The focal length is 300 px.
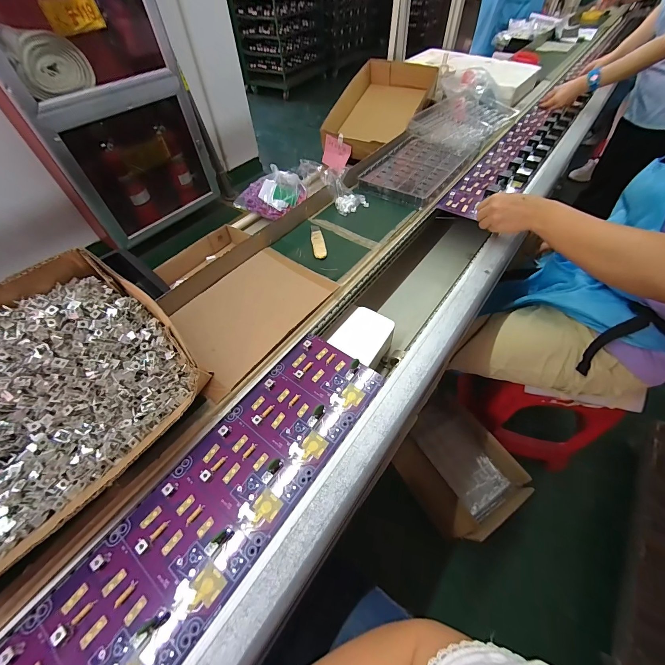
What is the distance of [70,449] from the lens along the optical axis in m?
0.35

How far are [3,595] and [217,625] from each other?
0.22m

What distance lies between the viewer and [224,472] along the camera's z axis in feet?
1.22

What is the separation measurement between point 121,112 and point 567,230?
1.92m

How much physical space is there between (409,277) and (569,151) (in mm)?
644

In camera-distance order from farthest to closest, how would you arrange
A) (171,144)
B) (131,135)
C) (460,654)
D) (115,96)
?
1. (171,144)
2. (131,135)
3. (115,96)
4. (460,654)

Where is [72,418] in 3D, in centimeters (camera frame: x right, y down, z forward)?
(-30.6, 10.0, 36.1)

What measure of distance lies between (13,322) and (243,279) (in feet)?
1.00

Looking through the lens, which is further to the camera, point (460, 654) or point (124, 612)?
point (124, 612)

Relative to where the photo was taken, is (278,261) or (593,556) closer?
(278,261)

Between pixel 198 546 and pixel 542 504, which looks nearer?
pixel 198 546

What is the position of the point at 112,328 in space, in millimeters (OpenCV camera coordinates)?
(-283, -5, 391)

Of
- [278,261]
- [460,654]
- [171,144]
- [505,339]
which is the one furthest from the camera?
[171,144]

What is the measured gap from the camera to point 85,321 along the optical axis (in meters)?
0.39

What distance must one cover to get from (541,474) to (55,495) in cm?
122.3

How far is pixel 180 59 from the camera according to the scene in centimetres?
168.0

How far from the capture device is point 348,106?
38.90 inches

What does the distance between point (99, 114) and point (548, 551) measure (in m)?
2.45

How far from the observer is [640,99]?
3.908ft

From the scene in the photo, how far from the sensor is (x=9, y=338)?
372mm

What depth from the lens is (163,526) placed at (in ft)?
1.13

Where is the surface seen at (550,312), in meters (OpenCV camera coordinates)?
(0.499, -0.046, 0.688)

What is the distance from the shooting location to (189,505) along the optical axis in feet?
1.16
